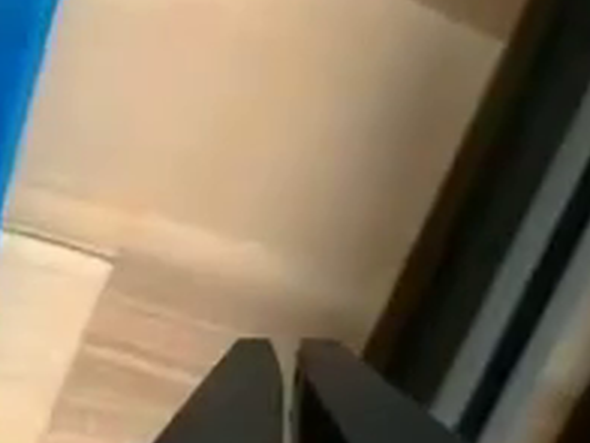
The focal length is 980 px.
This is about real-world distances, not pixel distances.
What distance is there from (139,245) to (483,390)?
67 mm

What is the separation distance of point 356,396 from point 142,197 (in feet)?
0.22

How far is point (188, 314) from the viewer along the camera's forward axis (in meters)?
0.16

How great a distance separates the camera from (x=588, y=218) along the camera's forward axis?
16.9 centimetres

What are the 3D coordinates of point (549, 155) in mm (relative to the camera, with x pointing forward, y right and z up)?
(159, 40, 11)

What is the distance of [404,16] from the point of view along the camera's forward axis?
156 mm

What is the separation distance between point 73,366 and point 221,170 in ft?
0.13

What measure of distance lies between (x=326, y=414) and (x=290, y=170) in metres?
0.08

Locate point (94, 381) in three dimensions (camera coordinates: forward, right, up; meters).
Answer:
(0.154, -0.032, -0.026)

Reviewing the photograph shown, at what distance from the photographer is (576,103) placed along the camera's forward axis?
0.16 m

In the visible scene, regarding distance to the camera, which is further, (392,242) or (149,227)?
(392,242)

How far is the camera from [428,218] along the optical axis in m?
0.17

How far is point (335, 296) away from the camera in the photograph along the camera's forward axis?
0.558 feet

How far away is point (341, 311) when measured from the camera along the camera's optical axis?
0.17 meters

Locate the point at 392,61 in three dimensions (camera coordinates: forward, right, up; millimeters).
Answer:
(158, 15, 26)

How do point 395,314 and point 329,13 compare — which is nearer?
point 329,13

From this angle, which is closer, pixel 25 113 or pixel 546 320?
pixel 25 113

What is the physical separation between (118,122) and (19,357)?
0.04 m

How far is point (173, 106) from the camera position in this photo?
0.473ft

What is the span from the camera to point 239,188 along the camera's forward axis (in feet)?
0.50

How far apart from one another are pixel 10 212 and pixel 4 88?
20 millimetres
